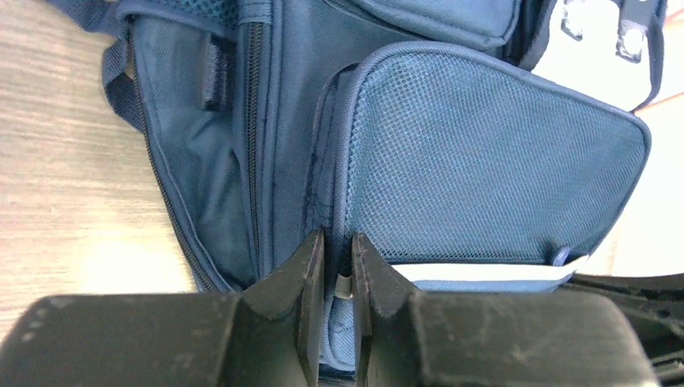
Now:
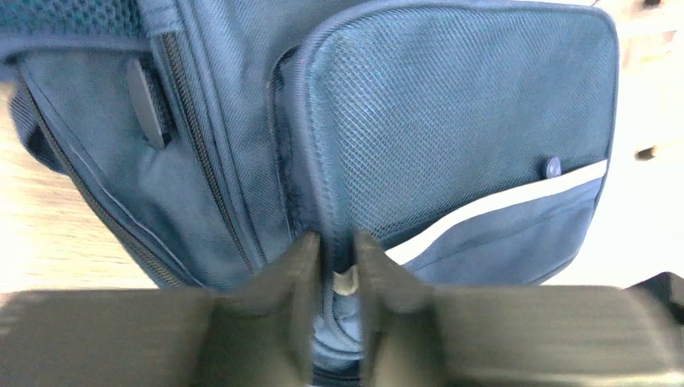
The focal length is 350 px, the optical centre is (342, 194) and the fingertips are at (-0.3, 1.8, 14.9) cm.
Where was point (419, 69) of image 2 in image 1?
[462, 115]
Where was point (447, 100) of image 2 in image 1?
[479, 152]
